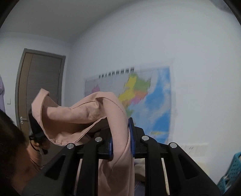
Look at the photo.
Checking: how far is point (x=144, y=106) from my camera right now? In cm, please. 62.2 centimeters
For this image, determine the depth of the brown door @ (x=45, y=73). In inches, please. 51.8 inches
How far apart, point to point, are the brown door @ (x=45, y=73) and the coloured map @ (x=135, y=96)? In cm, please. 174.3 centimeters
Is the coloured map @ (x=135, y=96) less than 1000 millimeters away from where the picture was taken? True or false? true
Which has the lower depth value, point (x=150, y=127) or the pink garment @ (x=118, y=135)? the pink garment @ (x=118, y=135)
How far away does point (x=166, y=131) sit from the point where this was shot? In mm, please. 516 millimeters
